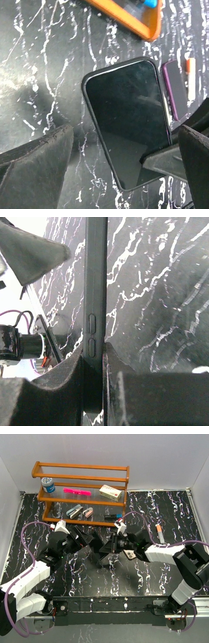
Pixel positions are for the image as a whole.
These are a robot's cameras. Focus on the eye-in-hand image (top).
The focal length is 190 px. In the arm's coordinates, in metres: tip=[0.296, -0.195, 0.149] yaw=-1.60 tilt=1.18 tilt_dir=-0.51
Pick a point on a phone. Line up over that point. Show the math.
Phone: pixel (127, 126)
Going straight down, the gripper lands at: (92, 127)
Error right in the image ≈ 0.032 m
Error up in the image ≈ 0.001 m
Image right, in the arm's axes = (cos(yaw), sin(yaw)) = (cos(-1.60), sin(-1.60)) = (-0.029, -1.000)
Image up, in the arm's axes = (-sin(yaw), cos(yaw)) = (1.000, -0.029)
Move = error right × image right + error up × image up = 0.032 × (-0.029, -1.000) + 0.001 × (1.000, -0.029) = (0.000, -0.032) m
Goal = tip + move = (0.296, -0.195) + (0.000, -0.032) = (0.296, -0.227) m
Distance to move = √(0.000² + (-0.032)²) = 0.032 m
Lined up before moving (within 0.02 m)? 0.032 ≥ 0.02, so no
